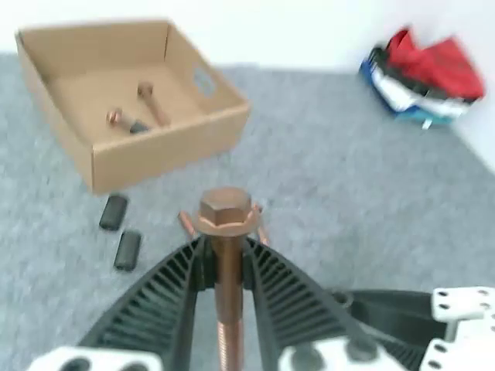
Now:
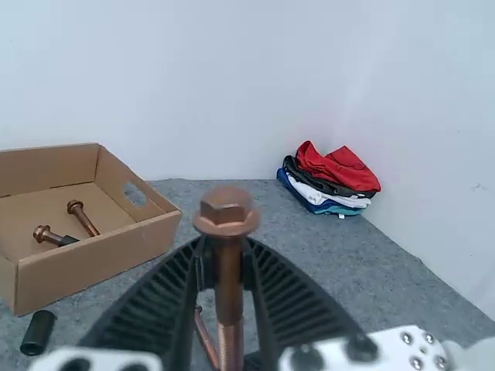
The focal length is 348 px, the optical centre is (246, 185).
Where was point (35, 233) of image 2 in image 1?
[108, 118]
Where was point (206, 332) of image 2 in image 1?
[265, 233]
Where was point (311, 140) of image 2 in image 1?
[410, 26]
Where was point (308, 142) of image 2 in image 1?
[405, 32]
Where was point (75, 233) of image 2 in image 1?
[146, 118]
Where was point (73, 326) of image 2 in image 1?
[144, 210]
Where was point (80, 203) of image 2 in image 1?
[150, 88]
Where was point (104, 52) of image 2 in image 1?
out of view
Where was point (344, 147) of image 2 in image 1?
[450, 39]
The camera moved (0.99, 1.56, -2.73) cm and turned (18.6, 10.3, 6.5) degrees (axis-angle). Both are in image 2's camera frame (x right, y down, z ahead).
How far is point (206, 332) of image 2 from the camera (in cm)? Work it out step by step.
In image 1: (265, 233)
Lens distortion: small
Without the rotation = (265, 233) rotated by (-18.6, -10.3, -6.5) degrees = (213, 360)
Parallax in y = 360 − 332 = 28 px
Pixels from centre = 360 − 185 = 175 px
Depth = (focal length × move down − pixels from centre × move ahead) ÷ parallax = (348 × 1.56 − 175 × (-2.73)) ÷ 28 = (542.88 − (-477.75)) ÷ 28 = 1020.63 ÷ 28 = 36.5 cm
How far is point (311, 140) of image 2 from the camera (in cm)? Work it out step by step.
In image 1: (410, 26)
Lens distortion: small
Without the rotation = (410, 26) rotated by (-18.6, -10.3, -6.5) degrees = (318, 142)
Parallax in x = 318 − 311 = 7 px, too small to triangulate
Depth by eye ≈ 80.8 cm
